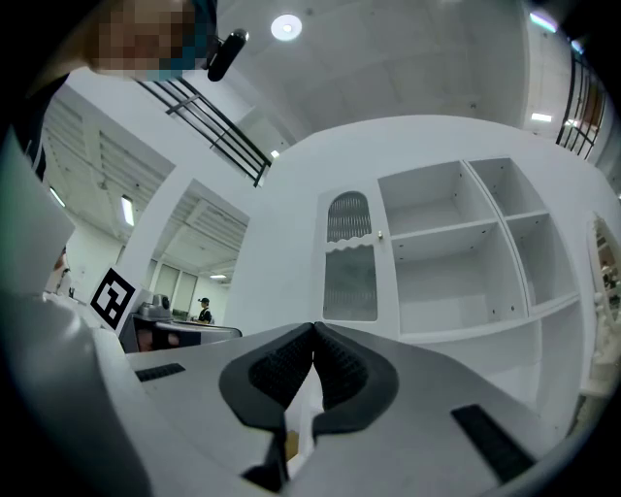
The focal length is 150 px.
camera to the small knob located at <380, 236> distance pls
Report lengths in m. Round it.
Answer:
It's about 0.47 metres away.
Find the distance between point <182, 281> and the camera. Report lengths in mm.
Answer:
The camera is 5103 millimetres from point <182, 281>.
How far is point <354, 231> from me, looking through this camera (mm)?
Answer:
Its depth is about 544 millimetres.
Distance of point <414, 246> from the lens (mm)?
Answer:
It's roughly 480 millimetres from the lens.
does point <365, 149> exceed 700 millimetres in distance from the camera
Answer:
Yep.
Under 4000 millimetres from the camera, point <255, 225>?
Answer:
Yep.
